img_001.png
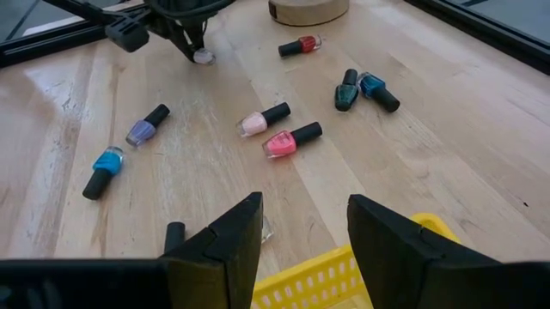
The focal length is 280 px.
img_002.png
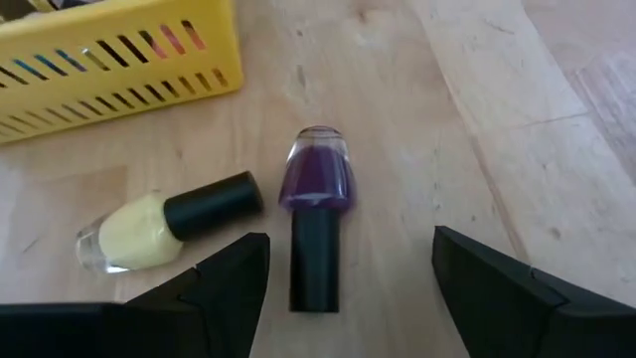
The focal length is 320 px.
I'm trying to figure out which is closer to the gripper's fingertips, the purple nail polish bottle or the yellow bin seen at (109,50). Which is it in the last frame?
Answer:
purple nail polish bottle
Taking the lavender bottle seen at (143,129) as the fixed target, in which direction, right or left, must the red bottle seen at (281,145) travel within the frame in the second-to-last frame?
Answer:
left
